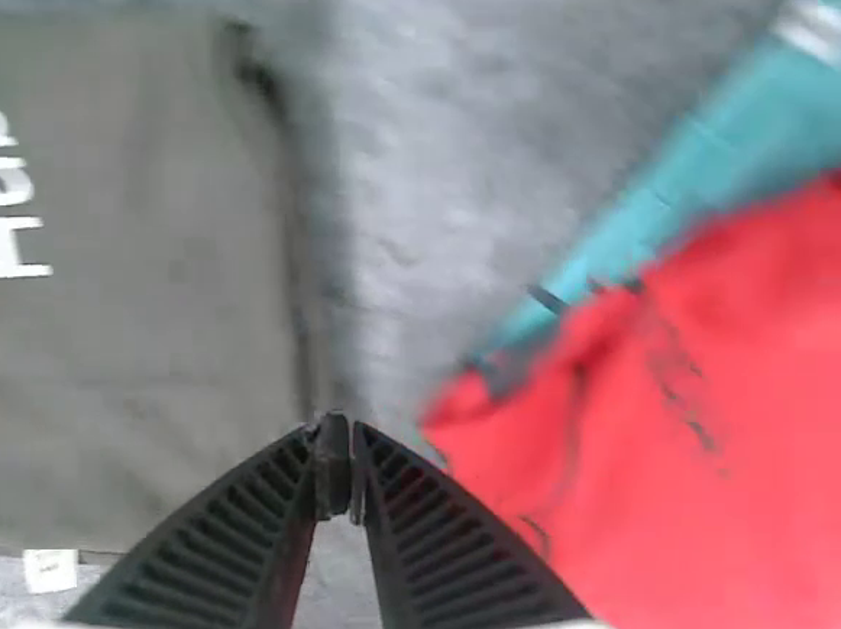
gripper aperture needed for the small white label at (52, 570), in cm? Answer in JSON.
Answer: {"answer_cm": 2.2}
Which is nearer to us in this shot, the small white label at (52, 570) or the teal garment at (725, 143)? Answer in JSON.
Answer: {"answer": "teal garment"}
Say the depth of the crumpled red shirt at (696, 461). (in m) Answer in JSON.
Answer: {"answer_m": 0.192}
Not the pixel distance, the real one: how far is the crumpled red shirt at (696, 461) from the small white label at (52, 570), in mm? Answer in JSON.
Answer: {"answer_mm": 233}
